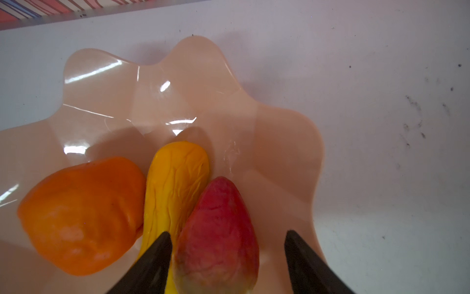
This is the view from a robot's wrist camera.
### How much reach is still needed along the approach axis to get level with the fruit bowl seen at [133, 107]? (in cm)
9

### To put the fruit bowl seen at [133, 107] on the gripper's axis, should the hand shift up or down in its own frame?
up

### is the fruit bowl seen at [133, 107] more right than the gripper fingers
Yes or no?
No.

